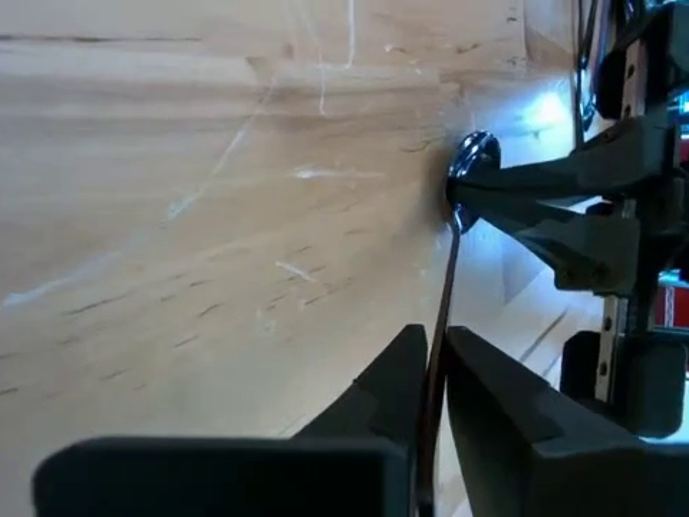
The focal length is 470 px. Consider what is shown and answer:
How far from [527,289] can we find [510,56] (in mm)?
145

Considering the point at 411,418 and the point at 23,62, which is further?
the point at 23,62

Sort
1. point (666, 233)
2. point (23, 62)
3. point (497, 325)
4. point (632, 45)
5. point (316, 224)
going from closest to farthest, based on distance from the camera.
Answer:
point (23, 62), point (316, 224), point (666, 233), point (632, 45), point (497, 325)

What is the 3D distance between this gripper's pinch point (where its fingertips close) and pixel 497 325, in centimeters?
17.1

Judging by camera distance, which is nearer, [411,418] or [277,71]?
[411,418]

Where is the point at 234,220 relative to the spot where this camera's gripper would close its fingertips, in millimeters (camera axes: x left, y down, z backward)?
(46, -30, -12)

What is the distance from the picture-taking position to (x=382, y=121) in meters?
0.168

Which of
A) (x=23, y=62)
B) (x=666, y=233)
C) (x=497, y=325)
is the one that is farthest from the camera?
(x=497, y=325)

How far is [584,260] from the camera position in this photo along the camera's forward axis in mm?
195

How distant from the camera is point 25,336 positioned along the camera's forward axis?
8.7cm

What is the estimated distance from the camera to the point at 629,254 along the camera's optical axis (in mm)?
180

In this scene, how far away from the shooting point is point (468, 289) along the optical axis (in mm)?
231

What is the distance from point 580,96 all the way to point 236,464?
425mm

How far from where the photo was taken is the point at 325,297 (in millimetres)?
149

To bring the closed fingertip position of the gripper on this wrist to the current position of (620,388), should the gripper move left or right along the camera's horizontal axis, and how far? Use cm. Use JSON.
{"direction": "right", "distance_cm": 9.7}

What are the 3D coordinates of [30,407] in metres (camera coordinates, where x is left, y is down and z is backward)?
(0.057, 0.027, -0.089)

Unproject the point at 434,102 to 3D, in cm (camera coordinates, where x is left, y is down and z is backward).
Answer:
(-3.8, -6.6, -19.5)

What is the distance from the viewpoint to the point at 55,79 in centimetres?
8.9

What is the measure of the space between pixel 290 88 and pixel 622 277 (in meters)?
0.148

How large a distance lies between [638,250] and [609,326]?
37 millimetres

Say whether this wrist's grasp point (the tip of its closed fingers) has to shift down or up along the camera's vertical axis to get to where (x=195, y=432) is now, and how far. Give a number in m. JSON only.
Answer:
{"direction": "down", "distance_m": 0.022}

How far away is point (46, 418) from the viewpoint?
0.297 ft

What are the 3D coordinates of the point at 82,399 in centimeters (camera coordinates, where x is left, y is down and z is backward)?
(5.2, 2.8, -9.5)

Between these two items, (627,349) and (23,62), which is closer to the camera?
(23,62)

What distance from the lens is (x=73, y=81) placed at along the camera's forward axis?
3.58 inches

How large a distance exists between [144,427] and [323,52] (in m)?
0.113

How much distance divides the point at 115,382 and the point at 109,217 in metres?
0.034
